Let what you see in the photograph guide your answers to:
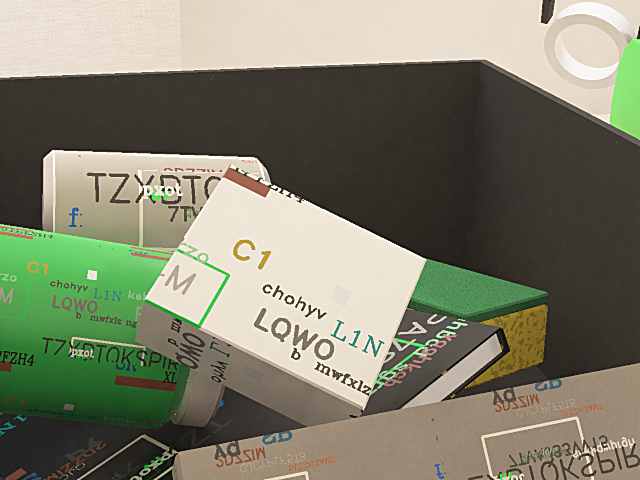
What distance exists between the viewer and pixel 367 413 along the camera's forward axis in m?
0.37

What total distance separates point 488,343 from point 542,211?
220 millimetres

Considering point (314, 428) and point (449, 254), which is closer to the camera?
point (314, 428)

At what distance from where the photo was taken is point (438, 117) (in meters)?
0.67

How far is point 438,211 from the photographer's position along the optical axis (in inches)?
27.60

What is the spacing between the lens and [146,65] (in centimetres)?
214.2

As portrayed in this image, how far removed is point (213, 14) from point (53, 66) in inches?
53.37

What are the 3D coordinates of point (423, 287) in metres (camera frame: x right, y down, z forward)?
(0.055, 0.025, 0.524)

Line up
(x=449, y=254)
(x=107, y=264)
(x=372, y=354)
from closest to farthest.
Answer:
1. (x=372, y=354)
2. (x=107, y=264)
3. (x=449, y=254)

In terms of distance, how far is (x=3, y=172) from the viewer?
2.020ft

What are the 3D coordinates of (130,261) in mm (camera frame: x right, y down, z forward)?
(-73, 8, 377)

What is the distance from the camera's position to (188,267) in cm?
34.5

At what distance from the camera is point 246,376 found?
34.5cm

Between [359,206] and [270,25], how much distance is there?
8.986ft

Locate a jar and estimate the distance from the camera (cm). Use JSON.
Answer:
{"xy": [88, 335], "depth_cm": 35.7}

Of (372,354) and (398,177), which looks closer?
(372,354)

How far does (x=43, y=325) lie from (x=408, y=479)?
0.628 ft

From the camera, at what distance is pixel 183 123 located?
63.2 cm
